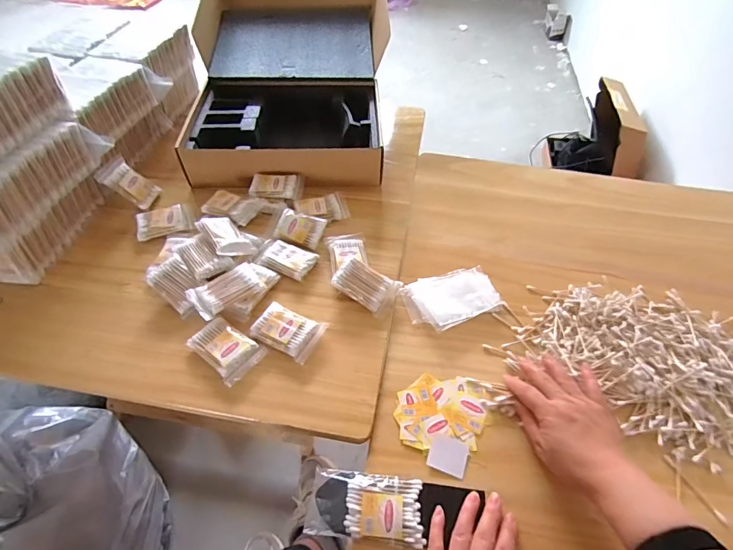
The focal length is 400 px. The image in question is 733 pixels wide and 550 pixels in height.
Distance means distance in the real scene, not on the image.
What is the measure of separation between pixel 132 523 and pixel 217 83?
0.89 m

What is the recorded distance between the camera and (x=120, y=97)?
0.72 m

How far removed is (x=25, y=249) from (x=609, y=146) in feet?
5.33

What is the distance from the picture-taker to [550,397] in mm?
471

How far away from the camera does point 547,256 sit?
70.7 centimetres

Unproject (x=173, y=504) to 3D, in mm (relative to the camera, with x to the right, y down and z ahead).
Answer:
(-418, 497, 876)

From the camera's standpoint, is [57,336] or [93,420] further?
[93,420]

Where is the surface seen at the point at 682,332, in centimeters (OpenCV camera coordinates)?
(44.0, 7.9, 56.2)

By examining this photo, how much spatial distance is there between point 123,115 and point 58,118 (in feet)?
0.36

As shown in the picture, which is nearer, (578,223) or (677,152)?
(578,223)

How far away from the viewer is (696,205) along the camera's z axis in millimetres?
779

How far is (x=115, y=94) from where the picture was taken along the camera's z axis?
2.326 ft

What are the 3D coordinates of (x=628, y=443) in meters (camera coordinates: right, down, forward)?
(0.318, 0.204, 0.490)

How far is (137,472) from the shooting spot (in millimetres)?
841

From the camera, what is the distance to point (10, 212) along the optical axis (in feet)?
1.83

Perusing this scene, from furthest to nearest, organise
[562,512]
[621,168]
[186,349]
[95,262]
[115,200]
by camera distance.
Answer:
1. [621,168]
2. [115,200]
3. [95,262]
4. [186,349]
5. [562,512]

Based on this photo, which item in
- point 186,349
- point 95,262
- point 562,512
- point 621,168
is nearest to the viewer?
point 562,512

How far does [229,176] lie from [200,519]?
72.6cm

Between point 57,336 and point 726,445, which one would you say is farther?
point 57,336

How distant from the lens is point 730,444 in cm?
48.1

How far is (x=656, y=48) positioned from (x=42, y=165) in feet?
6.78

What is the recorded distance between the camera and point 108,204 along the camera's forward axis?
0.73 metres

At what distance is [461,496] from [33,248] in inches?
27.00
